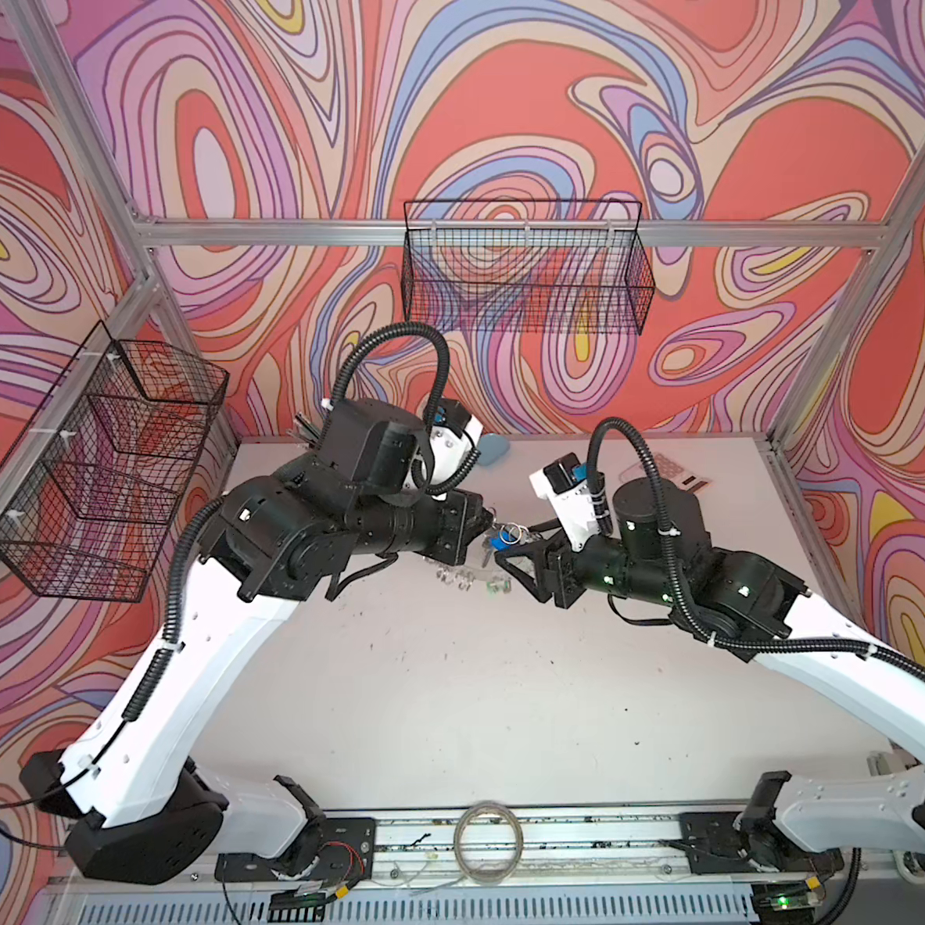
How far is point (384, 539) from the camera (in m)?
0.47
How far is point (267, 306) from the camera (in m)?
1.04
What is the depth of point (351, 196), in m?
0.91
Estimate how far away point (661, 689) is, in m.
0.90
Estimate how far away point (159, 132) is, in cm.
82.9
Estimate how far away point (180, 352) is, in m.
0.84
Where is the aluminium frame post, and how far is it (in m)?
(143, 223), 0.895 m
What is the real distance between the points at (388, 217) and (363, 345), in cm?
62.8
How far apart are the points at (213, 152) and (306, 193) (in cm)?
13.7
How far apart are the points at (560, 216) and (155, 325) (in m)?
0.72
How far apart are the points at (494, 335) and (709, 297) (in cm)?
40.1
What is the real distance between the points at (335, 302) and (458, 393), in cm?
30.1
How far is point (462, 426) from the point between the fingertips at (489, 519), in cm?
11.8
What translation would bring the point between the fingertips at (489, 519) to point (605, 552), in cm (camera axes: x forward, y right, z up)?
-4.8, 11.4, -3.0
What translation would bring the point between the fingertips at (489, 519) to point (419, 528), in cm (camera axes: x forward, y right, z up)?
-11.5, -6.2, -0.3
